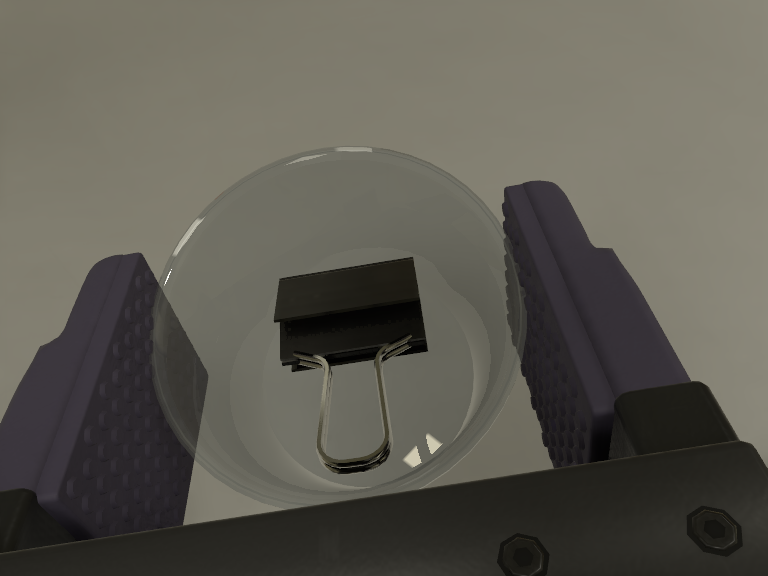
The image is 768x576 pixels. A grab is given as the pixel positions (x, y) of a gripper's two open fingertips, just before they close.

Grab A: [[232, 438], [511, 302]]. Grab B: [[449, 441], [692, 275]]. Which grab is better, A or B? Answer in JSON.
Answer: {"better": "A", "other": "misses"}

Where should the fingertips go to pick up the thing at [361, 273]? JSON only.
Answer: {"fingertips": [[252, 391], [476, 370]]}

